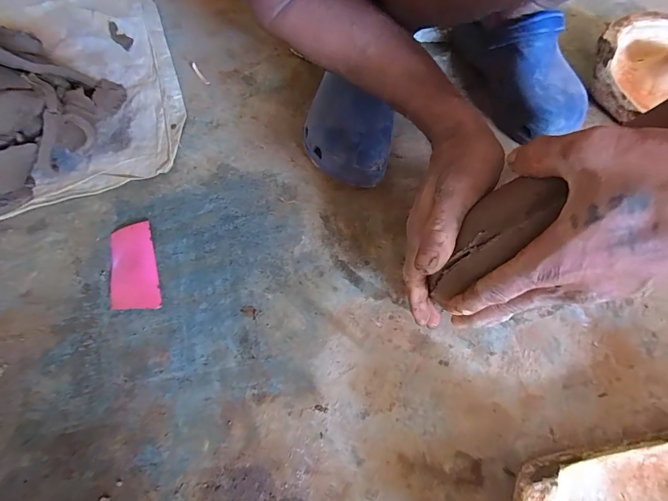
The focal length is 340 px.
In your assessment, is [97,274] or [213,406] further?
[97,274]

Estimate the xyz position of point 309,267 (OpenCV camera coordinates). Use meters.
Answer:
(-0.027, 0.019, 0.375)

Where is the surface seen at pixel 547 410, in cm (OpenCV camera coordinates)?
(19.5, 14.6, 31.0)

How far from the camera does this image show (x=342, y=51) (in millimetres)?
308

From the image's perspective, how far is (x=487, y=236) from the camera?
22.1cm

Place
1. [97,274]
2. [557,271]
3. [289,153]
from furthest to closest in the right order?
1. [289,153]
2. [97,274]
3. [557,271]

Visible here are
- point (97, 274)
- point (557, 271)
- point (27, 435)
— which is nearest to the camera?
point (557, 271)

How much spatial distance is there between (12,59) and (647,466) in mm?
759

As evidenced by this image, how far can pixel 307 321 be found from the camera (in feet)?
1.141

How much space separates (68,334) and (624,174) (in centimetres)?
45.9

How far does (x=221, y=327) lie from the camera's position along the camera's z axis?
347 millimetres

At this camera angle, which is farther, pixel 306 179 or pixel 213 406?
pixel 306 179

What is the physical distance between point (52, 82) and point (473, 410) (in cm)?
62.3

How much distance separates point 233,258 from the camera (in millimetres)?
379

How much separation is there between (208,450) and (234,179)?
295 millimetres

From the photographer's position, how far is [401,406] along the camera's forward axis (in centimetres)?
31.2

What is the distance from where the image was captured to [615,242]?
0.165 m

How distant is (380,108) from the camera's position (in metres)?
0.399

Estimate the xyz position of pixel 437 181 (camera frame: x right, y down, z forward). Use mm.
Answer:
(76, -50, 248)

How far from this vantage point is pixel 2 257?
14.89 inches

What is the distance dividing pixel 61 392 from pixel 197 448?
0.142m

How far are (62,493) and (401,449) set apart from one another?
0.940 feet

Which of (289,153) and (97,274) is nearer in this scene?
(97,274)
